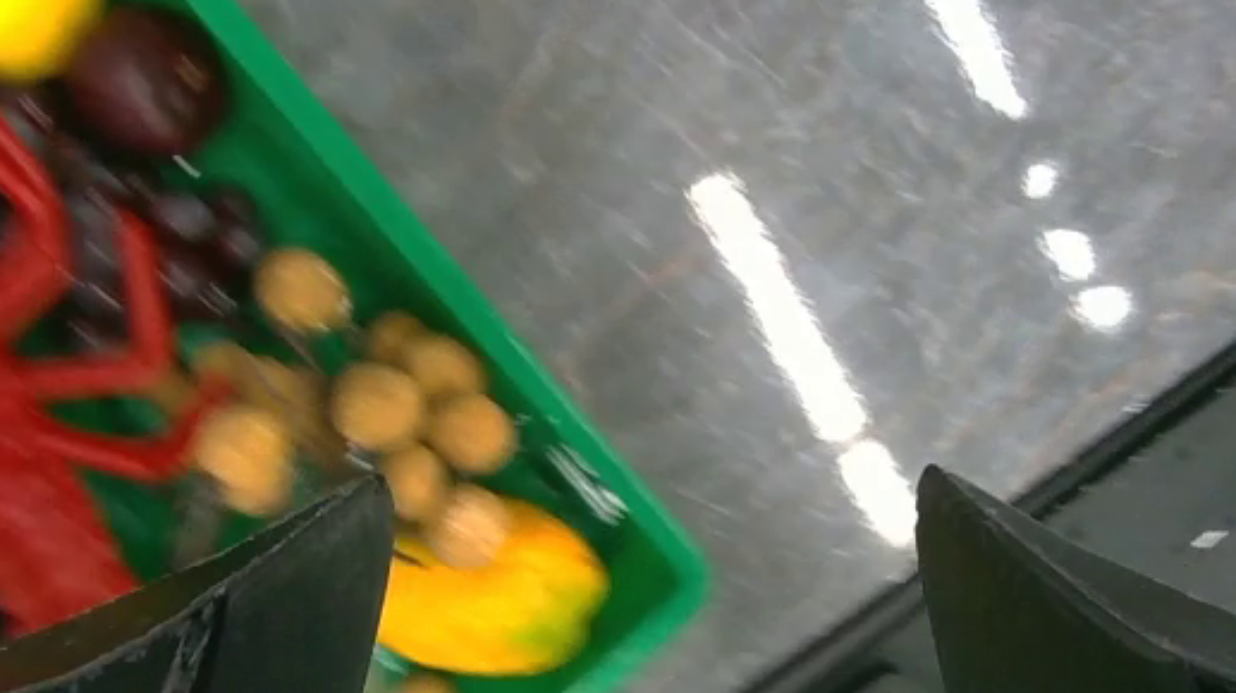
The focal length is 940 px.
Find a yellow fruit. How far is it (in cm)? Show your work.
Location: (512, 615)
Edges: (479, 673), (515, 499)
Size in pixels = sqrt((515 - 479)^2 + (673 - 499)^2) = 178 px
Physical size ≈ 6.2 cm
Distance from the camera = focal length * physical size / size in pixels = 940 * 6.2 / 178 = 32.7 cm
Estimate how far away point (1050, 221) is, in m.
0.436
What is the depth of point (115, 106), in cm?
29.1
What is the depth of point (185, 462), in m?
0.289
